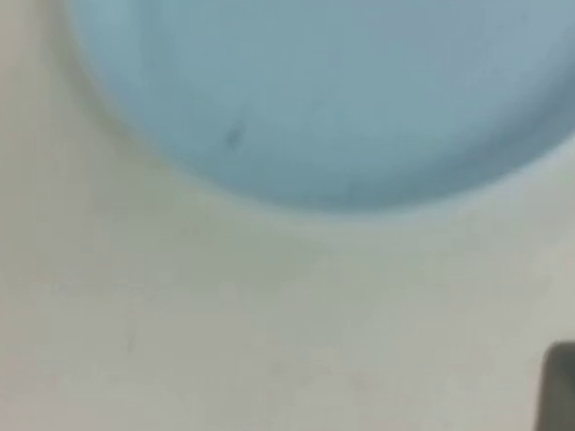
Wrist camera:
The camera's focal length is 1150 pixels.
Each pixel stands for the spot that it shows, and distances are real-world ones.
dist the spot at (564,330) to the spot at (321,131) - 9.2 cm
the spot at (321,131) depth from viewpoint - 36.2 cm
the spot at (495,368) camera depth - 33.6 cm
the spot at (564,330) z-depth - 33.4 cm
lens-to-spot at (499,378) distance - 33.5 cm
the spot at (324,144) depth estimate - 35.9 cm
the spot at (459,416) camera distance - 33.5 cm
